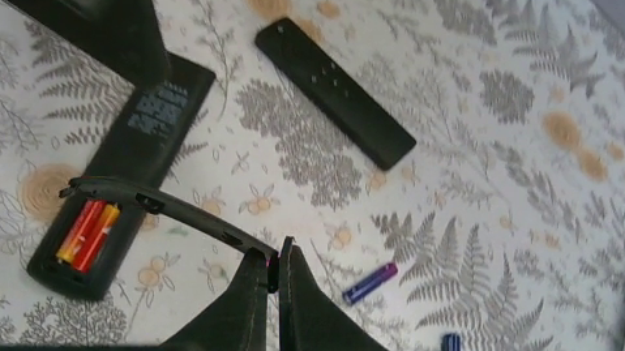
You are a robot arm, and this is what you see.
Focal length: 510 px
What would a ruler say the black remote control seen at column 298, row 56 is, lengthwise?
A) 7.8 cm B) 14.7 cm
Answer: B
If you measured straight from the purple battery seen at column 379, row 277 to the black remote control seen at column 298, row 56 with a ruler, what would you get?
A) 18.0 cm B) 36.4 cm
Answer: A
